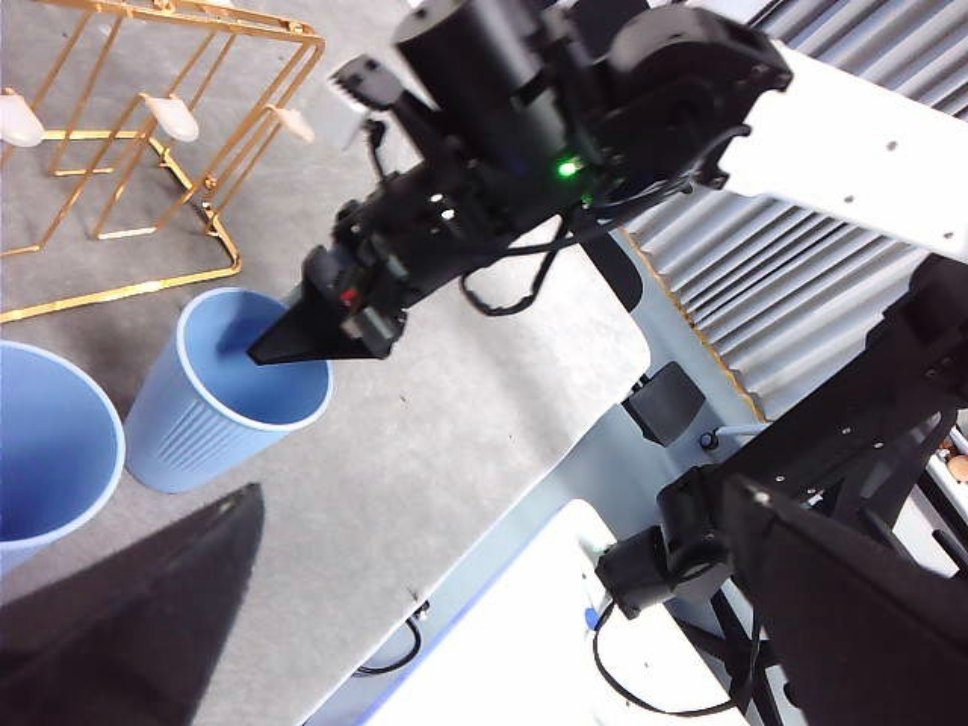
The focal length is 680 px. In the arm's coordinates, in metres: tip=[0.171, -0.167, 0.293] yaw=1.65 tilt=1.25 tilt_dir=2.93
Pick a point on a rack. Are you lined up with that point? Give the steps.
Rack: at (260, 109)
Going straight down, the gripper lands: below the image
Error right in the image ≈ -0.058 m
Error up in the image ≈ 0.361 m
Image right, in the arm's axes = (cos(yaw), sin(yaw)) = (cos(1.65), sin(1.65)) = (-0.079, 0.997)
Image up, in the arm's axes = (-sin(yaw), cos(yaw)) = (-0.997, -0.079)
Move = error right × image right + error up × image up = -0.058 × (-0.079, 0.997) + 0.361 × (-0.997, -0.079) = (-0.355, -0.086) m
Target = tip + move = (0.171, -0.167) + (-0.355, -0.086) = (-0.184, -0.253) m
Length of the move = √((-0.355)² + (-0.086)²) = 0.365 m
Lined up (within 0.02 m)? 0.365 ≥ 0.02, so no
